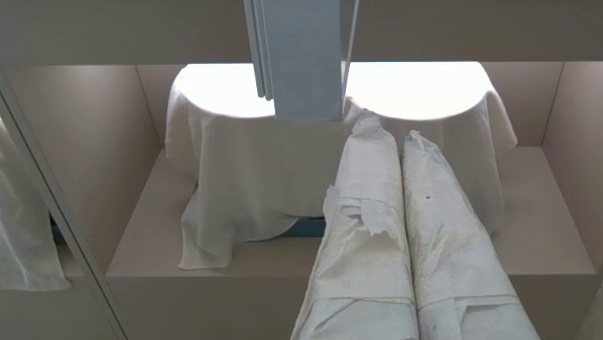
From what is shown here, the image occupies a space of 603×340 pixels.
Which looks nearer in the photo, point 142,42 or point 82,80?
point 142,42

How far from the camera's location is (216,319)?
96.9 cm

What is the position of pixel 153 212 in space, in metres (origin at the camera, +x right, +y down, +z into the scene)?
(-0.271, 0.078, 1.014)

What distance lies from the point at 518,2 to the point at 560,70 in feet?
1.701

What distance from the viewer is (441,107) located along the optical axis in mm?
774

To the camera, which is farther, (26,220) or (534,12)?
(26,220)

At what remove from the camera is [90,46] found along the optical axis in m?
0.625

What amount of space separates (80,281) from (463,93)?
69.9cm

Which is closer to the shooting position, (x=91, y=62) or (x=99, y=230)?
(x=91, y=62)

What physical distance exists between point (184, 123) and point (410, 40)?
0.439 m

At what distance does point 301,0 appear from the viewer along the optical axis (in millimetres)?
256

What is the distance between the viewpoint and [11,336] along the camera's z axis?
1036 mm

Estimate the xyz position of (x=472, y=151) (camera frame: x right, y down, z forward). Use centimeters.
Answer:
(26.6, -2.9, 80.0)

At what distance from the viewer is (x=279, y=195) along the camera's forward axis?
86.7 cm

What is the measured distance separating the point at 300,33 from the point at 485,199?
665mm

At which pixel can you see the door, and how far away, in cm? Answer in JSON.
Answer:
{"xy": [292, 4], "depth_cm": 25.9}

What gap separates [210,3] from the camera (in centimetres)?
57.8

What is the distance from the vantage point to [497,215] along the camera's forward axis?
88.0cm
